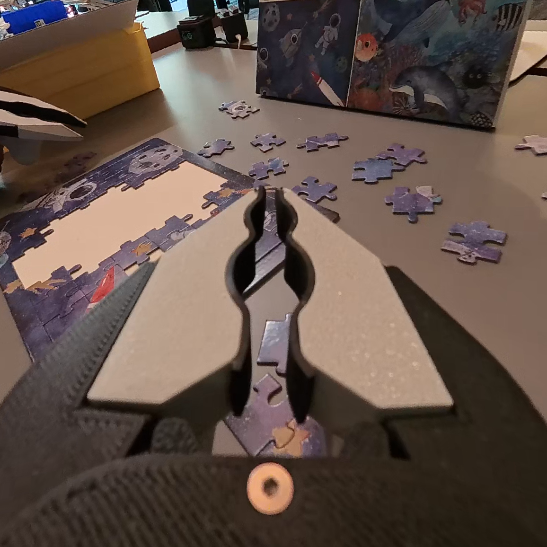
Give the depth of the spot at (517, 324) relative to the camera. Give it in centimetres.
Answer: 19.4
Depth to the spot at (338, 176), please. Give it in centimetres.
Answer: 31.9
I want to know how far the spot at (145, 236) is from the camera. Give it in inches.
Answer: 12.4
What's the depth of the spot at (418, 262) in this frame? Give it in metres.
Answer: 0.235
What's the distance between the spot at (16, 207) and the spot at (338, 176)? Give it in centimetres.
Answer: 34.7
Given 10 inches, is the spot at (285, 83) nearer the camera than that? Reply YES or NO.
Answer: NO
